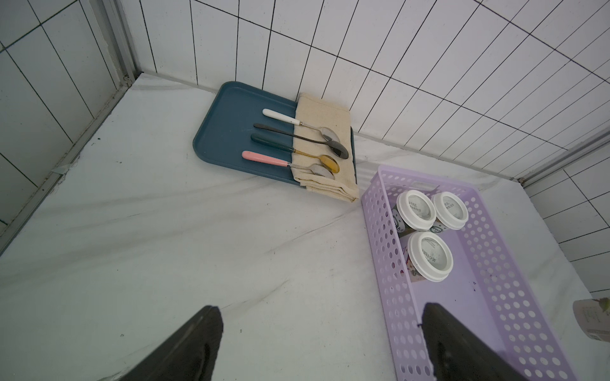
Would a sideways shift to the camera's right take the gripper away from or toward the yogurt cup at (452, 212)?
toward
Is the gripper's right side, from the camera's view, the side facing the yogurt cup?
yes
